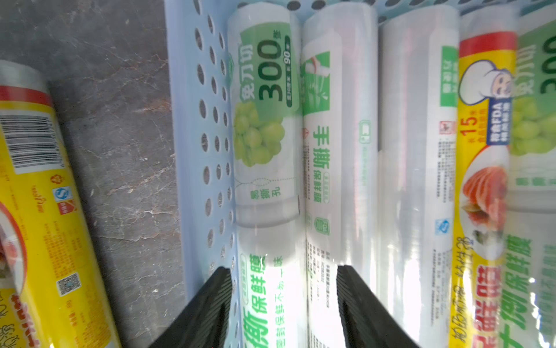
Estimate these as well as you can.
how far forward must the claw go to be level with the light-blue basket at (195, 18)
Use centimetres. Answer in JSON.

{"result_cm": 4.2}

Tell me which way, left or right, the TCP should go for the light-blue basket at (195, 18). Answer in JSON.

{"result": "left"}

